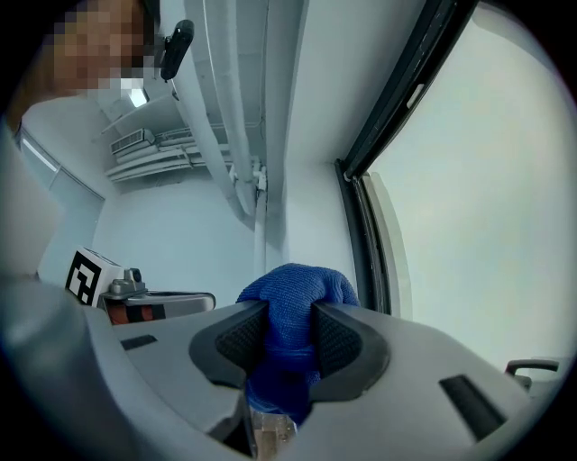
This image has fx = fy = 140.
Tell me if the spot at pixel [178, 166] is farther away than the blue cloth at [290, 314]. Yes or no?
Yes
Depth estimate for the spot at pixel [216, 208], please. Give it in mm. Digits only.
1677
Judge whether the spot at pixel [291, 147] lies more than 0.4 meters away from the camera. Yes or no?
Yes
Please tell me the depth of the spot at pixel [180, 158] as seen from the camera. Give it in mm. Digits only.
1485
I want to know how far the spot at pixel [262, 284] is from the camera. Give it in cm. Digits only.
10.1
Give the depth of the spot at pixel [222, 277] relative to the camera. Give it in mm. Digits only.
1394
